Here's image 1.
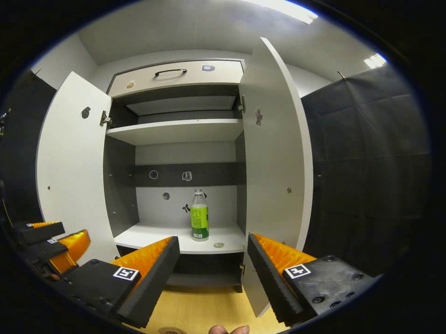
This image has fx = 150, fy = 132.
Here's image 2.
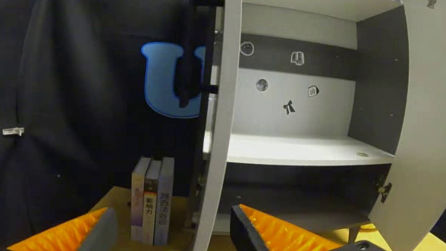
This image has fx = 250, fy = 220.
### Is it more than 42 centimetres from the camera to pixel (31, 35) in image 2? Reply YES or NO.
YES

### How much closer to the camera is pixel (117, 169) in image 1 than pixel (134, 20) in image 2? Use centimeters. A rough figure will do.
32 centimetres

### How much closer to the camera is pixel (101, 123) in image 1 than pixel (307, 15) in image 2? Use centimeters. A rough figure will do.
36 centimetres

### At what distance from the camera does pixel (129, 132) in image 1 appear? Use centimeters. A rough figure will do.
43 centimetres

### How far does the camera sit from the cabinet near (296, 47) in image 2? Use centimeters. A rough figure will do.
72 centimetres

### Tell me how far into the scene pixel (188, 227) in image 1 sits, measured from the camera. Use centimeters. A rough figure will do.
64 centimetres

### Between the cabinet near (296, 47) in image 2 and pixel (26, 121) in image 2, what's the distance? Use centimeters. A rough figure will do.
104 centimetres

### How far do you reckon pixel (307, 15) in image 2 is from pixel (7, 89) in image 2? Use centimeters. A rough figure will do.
110 centimetres

